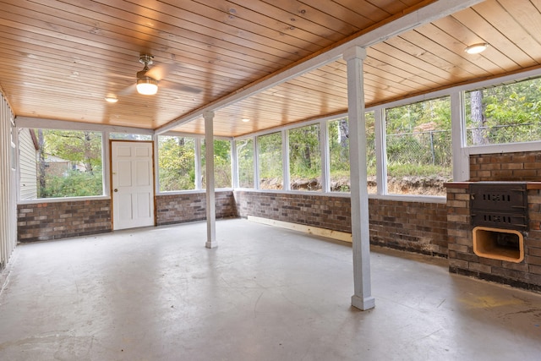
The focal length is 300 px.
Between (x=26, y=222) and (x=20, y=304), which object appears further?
(x=26, y=222)

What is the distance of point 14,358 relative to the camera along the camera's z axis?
2.11m

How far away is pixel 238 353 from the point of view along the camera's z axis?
6.93 ft

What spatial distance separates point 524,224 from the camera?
3.04 meters

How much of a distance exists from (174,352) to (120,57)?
2775mm

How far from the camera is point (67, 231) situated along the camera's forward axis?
649 cm

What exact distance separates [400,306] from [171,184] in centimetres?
664

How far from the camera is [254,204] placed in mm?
8320

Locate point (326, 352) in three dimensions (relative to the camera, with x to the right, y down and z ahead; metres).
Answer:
(0.39, 1.20, 2.10)

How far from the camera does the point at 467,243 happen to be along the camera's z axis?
3521 millimetres

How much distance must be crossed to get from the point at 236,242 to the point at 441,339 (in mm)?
3971

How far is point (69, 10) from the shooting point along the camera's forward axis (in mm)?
2219

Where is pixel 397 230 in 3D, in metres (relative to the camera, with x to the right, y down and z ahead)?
(2.06, 0.81, 4.87)

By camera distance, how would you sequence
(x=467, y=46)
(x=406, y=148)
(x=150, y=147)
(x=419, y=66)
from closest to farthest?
(x=467, y=46) → (x=419, y=66) → (x=406, y=148) → (x=150, y=147)

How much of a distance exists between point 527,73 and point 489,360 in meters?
3.32

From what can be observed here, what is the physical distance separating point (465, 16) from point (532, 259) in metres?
2.46

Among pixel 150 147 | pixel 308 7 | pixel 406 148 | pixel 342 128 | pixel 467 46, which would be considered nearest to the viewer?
pixel 308 7

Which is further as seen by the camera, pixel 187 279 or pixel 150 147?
pixel 150 147

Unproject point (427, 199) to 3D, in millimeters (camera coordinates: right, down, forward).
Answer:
(2361, 280, 4527)

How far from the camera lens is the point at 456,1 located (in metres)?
2.03

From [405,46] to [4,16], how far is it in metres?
3.37

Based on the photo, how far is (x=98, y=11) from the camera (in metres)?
2.23
